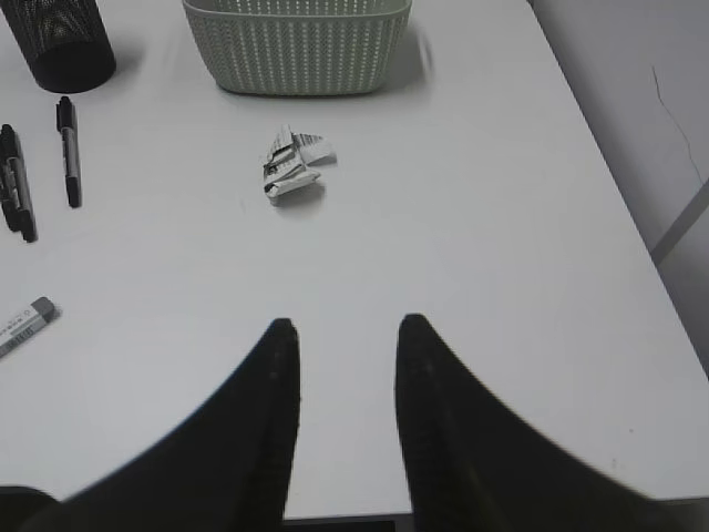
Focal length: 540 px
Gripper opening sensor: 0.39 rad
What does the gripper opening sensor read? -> 0.39 rad
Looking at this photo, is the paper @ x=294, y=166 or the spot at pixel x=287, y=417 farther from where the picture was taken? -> paper @ x=294, y=166
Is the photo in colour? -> No, it looks black and white.
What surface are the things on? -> They are on a smooth white tabletop.
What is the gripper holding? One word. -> Nothing
